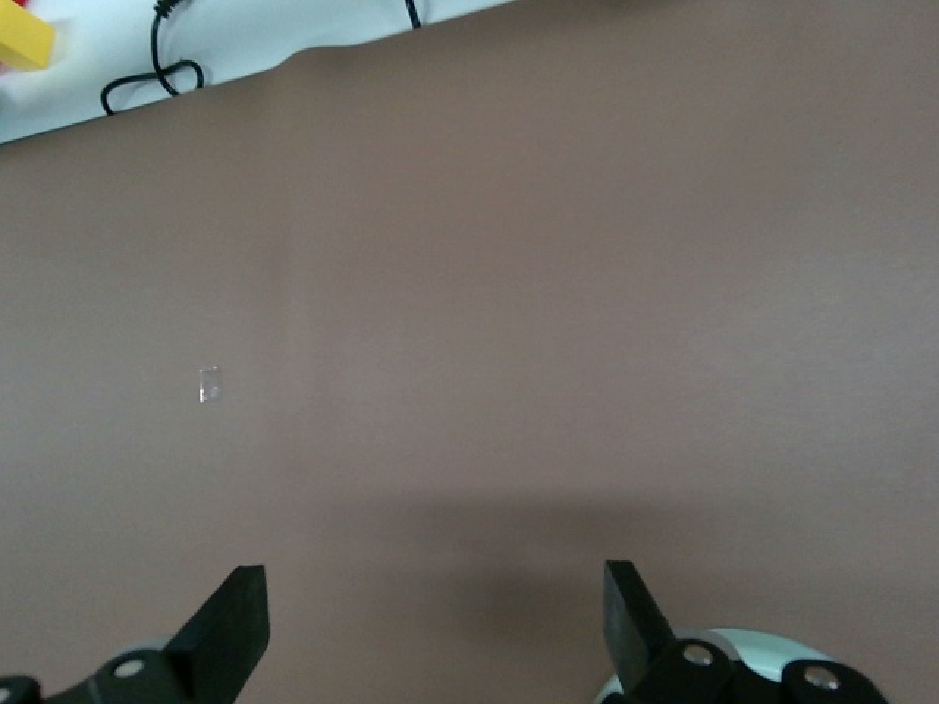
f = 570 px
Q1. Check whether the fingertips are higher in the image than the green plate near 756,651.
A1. yes

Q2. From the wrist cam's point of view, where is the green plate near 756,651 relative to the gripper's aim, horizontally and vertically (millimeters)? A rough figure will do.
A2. 163 mm right / 109 mm down

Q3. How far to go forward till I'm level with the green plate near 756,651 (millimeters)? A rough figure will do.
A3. 132 mm

